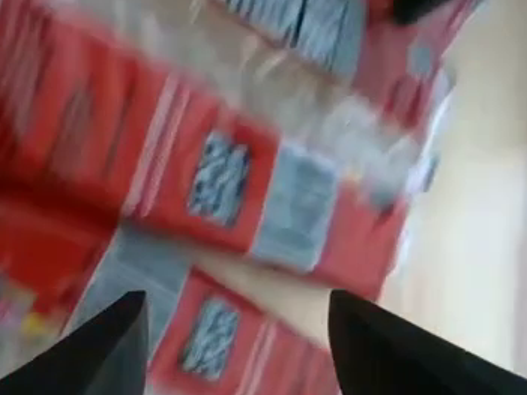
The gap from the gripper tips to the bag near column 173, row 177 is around 40 mm.
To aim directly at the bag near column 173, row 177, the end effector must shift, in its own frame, up.
